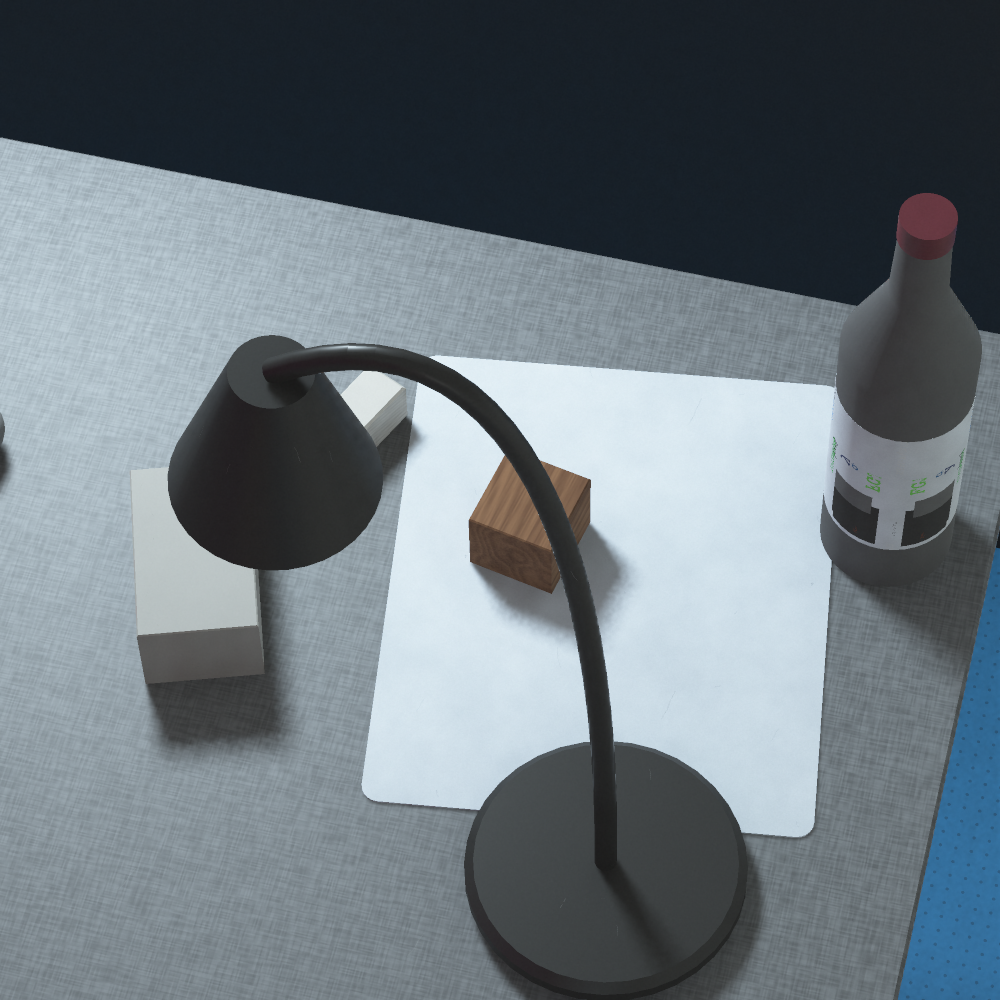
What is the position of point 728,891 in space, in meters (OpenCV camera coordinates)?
(0.123, 0.211, 2.029)

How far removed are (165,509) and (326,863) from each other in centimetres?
22.4

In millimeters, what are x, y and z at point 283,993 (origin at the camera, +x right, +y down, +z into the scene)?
(-116, 265, 2022)

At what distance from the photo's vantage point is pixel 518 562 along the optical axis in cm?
213.9

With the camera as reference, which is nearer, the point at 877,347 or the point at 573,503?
the point at 877,347

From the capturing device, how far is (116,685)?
6.974 ft

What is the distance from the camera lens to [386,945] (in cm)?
203.6

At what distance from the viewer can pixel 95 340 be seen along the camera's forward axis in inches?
88.73

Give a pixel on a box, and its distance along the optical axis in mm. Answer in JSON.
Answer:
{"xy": [188, 596], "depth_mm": 2094}

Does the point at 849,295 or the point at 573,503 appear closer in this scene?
the point at 573,503

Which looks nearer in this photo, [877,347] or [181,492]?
[181,492]

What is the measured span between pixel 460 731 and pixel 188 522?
38.7cm

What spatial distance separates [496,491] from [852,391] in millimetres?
232

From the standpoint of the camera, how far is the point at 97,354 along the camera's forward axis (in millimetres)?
2248

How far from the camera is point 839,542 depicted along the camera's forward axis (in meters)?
2.138

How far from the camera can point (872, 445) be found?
2037 millimetres

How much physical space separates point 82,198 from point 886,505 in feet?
1.824

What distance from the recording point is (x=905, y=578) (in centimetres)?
214.6
